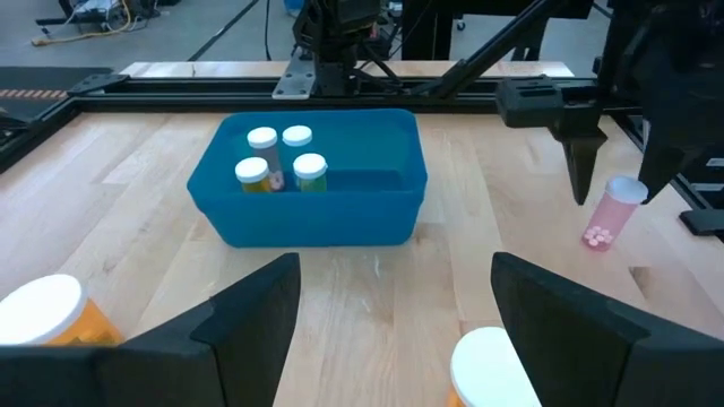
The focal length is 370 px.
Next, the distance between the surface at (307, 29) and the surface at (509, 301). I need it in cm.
Roughly 43 centimeters.
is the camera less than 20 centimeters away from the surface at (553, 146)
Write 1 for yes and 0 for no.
0
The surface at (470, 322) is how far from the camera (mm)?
Roughly 259 millimeters.
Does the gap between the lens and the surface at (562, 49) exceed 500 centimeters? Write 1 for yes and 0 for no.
0
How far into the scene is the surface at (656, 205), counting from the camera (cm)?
Roughly 34 centimeters.
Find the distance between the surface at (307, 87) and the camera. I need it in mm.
Roughly 494 millimeters.
